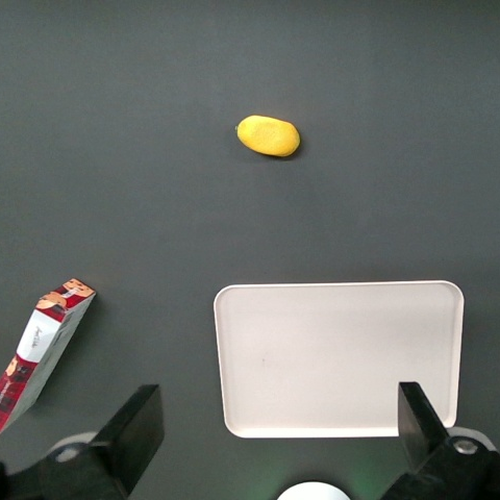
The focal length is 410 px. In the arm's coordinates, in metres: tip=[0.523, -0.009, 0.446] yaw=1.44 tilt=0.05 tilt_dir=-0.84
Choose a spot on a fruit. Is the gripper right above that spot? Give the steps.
Fruit: at (270, 136)
Where the gripper would land: (307, 229)
Offset right in the image ≈ -0.047 m
Offset up in the image ≈ 0.129 m
Image right, in the arm's axes = (cos(yaw), sin(yaw)) = (cos(1.44), sin(1.44)) = (0.130, 0.991)
Image up, in the arm's axes = (-sin(yaw), cos(yaw)) = (-0.991, 0.130)
Move = offset right * image right + offset up * image up = -0.047 * (0.130, 0.991) + 0.129 * (-0.991, 0.130) = (-0.134, -0.030) m
New position = tip + move = (0.523, -0.009) + (-0.134, -0.030) = (0.389, -0.039) m
Distance to move = sqrt((-0.134)^2 + (-0.030)^2) = 0.137 m
Lined up (within 0.02 m)? 0.137 >= 0.02, so no
